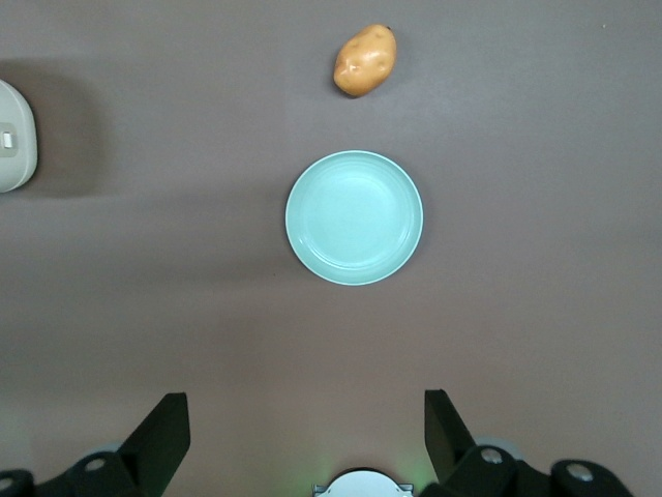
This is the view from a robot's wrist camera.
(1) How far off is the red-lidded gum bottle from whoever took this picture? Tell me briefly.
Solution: I don't see any red-lidded gum bottle in this image.
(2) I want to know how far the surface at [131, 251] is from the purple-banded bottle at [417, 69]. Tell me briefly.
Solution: No purple-banded bottle in view, so I can't say.
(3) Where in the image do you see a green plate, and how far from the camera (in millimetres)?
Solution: [354, 217], 593 millimeters
